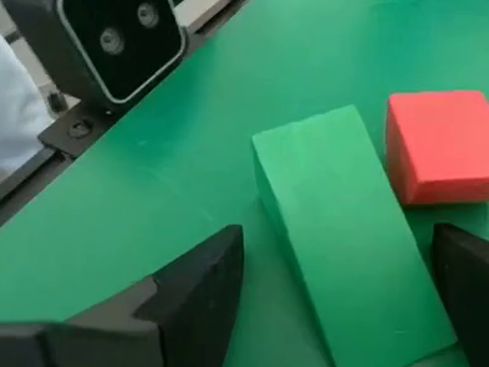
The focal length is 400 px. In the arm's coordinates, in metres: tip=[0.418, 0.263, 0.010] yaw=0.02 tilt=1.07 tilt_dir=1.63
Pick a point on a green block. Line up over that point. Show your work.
Green block: pixel (347, 244)
Going straight down, the gripper lands at: (334, 238)
Gap right in the image ≈ 0.003 m
Gap up in the image ≈ -0.008 m
Image right, in the arm's axes = (cos(yaw), sin(yaw)) = (cos(0.02), sin(0.02)) = (1.000, 0.020)
Image up, in the arm's axes = (-sin(yaw), cos(yaw)) = (-0.020, 1.000)
Move = gap right * image right + gap up * image up = 0.003 * (1.000, 0.020) + (-0.008) * (-0.020, 1.000) = (0.003, -0.008) m
New position = tip + move = (0.418, 0.263) + (0.003, -0.008) = (0.421, 0.255) m
Length of the move = sqrt(0.003^2 + (-0.008)^2) = 0.009 m
Lined up already (within 0.02 m)? 0.009 < 0.02, so yes
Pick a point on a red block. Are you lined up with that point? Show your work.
Red block: pixel (453, 148)
Going straight down, the gripper lands at: (334, 238)
Gap right in the image ≈ 0.031 m
Gap up in the image ≈ 0.014 m
Image right, in the arm's axes = (cos(yaw), sin(yaw)) = (cos(0.02), sin(0.02)) = (1.000, 0.020)
Image up, in the arm's axes = (-sin(yaw), cos(yaw)) = (-0.020, 1.000)
Move = gap right * image right + gap up * image up = 0.031 * (1.000, 0.020) + 0.014 * (-0.020, 1.000) = (0.031, 0.015) m
New position = tip + move = (0.418, 0.263) + (0.031, 0.015) = (0.449, 0.278) m
Length of the move = sqrt(0.031^2 + 0.015^2) = 0.034 m
Lined up (within 0.02 m)? 0.034 >= 0.02, so no
